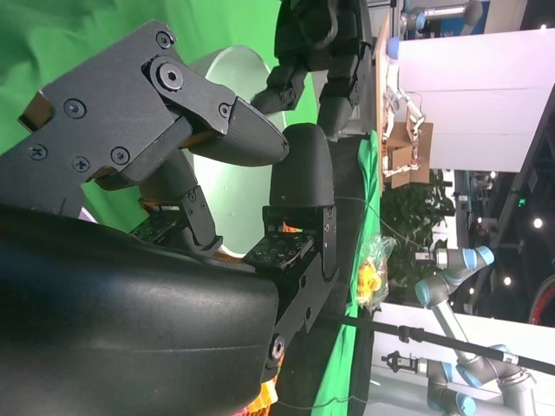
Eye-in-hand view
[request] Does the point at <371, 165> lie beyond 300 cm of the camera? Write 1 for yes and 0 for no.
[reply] 0
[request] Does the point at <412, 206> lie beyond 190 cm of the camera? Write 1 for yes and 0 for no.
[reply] 1
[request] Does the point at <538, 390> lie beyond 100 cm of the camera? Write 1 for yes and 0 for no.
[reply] 1
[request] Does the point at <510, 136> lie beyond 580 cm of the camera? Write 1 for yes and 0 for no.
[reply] 0
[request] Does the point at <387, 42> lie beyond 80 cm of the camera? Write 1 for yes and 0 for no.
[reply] 1
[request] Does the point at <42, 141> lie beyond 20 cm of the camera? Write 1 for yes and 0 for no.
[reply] 0
